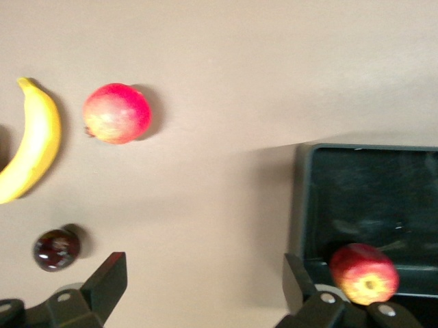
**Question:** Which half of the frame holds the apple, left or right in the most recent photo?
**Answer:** right

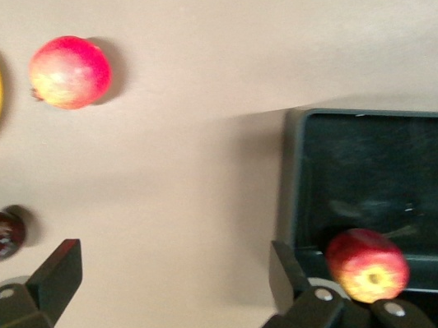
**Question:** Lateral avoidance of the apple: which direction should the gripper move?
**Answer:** left

